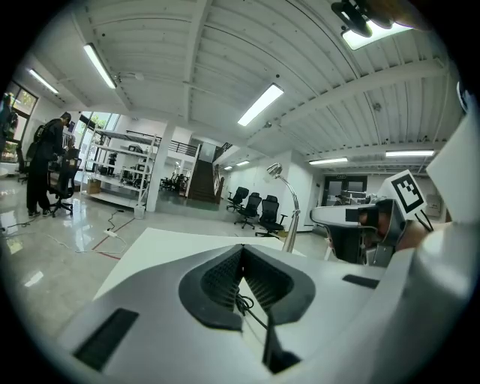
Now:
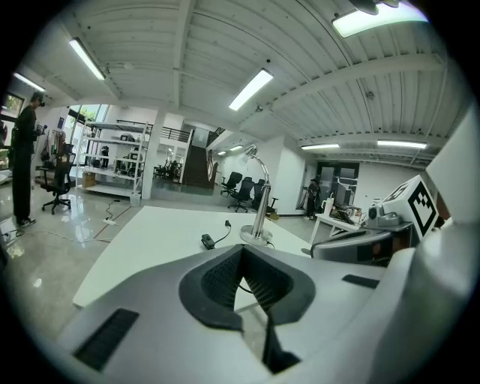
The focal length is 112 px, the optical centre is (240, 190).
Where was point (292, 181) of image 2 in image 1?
[300, 196]
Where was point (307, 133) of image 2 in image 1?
[315, 148]
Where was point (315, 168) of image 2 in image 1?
[322, 182]
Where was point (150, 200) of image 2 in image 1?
[154, 213]
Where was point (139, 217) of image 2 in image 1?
[141, 243]
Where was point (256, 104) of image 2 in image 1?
[264, 120]
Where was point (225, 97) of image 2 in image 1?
[234, 112]
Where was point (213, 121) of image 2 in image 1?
[220, 137]
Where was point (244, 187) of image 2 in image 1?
[251, 203]
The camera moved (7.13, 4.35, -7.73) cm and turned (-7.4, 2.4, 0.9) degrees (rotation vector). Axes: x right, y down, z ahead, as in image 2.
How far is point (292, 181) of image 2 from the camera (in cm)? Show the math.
Match in image 1: (300, 196)
Lens distortion: small
Corrected for the turn = (300, 196) rotated by (7.4, -2.4, -0.9) degrees = (294, 181)
Parallax in x = 294 - 292 = 2 px, too small to triangulate
Depth ≈ 380.1 cm
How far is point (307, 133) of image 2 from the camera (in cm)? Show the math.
Match in image 1: (315, 148)
Lens distortion: too large to triangulate
Depth ≈ 299.1 cm
